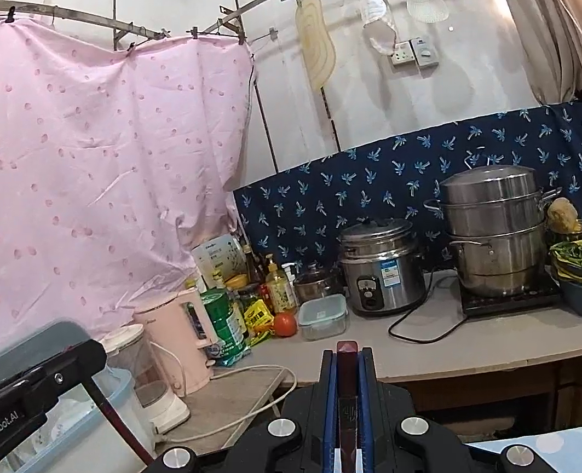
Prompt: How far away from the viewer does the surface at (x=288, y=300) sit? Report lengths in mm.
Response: 1208 mm.

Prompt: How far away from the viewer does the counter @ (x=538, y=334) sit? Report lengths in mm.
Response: 592 mm.

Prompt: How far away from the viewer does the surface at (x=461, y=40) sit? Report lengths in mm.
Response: 1032 mm.

